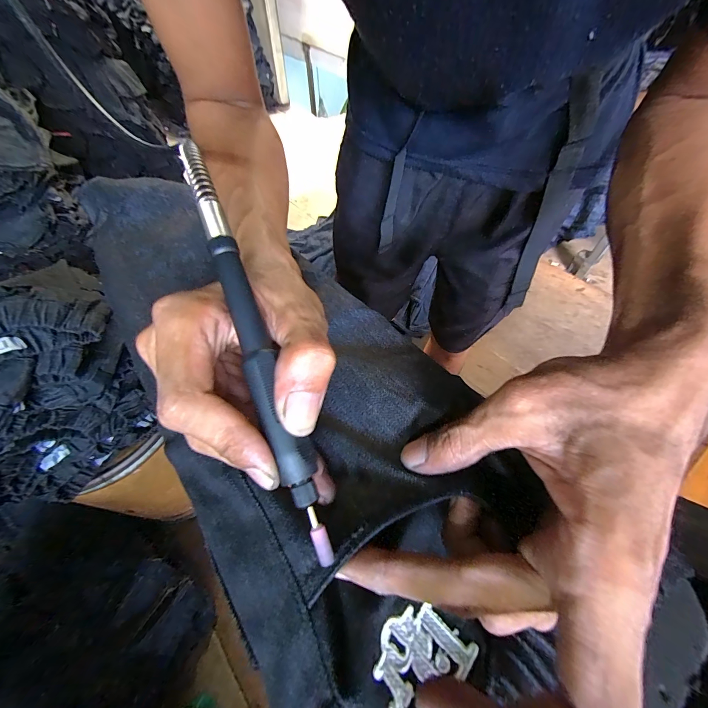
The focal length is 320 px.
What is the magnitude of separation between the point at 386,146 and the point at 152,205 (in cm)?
29.0

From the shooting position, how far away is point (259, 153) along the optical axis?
0.909 feet

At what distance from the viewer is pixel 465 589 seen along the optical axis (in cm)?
11.6

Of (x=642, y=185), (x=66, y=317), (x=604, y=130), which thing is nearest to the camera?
(x=642, y=185)

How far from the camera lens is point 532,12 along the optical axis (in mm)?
175

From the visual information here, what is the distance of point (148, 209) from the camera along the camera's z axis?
32.9 centimetres

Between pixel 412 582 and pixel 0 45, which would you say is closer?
pixel 412 582

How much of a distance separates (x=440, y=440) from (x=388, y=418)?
39mm

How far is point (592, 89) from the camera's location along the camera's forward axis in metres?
0.323

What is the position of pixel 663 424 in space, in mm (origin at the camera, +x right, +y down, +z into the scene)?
(110, 25, 114)

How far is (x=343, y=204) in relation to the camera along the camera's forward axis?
52.1 cm

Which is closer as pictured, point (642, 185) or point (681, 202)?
point (681, 202)

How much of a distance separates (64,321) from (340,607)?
1.651 ft

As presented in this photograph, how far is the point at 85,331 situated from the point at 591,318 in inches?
64.74

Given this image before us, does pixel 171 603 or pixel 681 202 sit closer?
pixel 681 202

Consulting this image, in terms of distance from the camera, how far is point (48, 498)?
57.5cm

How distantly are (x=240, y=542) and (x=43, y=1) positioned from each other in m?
1.892

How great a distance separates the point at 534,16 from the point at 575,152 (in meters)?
0.241

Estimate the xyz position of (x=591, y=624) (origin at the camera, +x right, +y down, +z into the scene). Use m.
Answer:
(0.066, 0.076, 0.089)

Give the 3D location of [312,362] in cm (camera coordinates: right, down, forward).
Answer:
(-1.7, 0.3, 12.9)

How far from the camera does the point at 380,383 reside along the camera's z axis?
7.65 inches

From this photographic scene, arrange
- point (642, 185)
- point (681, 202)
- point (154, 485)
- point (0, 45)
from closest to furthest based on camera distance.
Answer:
point (681, 202), point (642, 185), point (154, 485), point (0, 45)

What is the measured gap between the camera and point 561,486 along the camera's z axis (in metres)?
0.112
